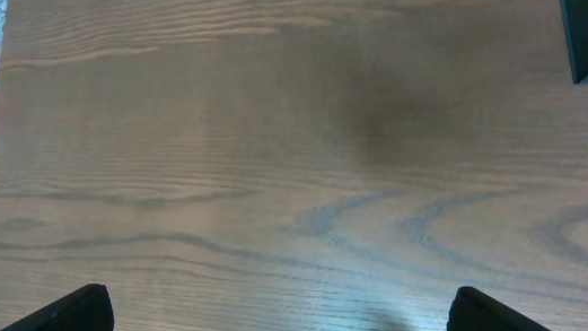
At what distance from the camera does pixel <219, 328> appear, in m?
0.379 metres
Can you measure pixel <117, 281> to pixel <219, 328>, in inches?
5.6 inches
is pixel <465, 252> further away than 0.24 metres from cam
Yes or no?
Yes
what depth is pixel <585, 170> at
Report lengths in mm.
316 millimetres
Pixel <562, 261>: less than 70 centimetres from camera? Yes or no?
Yes
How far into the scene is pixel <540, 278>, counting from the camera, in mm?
312 millimetres
